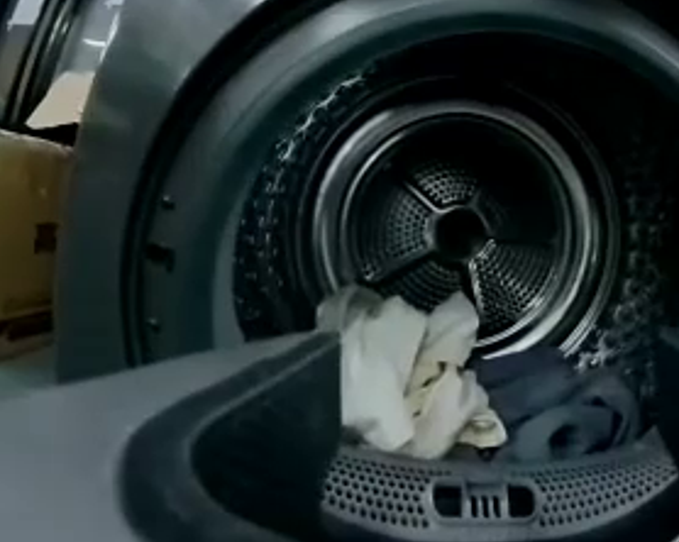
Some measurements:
Q1. Range to the spot at pixel (396, 1), in centimeters? No need to be exact. Leave out the unit.
A1. 18

Q2. For the spot at pixel (611, 159) and the spot at pixel (365, 311), which is farther from the camera?
A2. spot at pixel (611, 159)

Q3. How far apart, point to point, are the spot at pixel (501, 338) and the spot at pixel (396, 1), in centimeters? No need to be exact. Leave out the unit.
A3. 60

